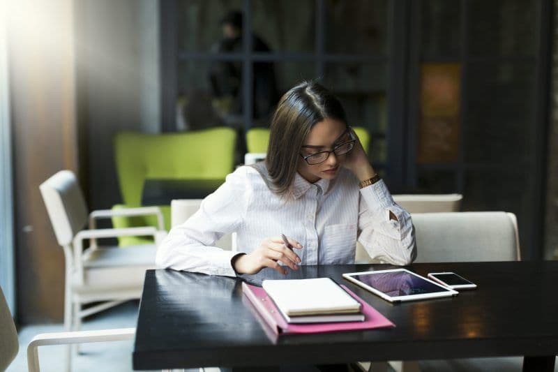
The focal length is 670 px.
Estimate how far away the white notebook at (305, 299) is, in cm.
140.9
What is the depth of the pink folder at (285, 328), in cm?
133.7
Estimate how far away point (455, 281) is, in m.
1.688
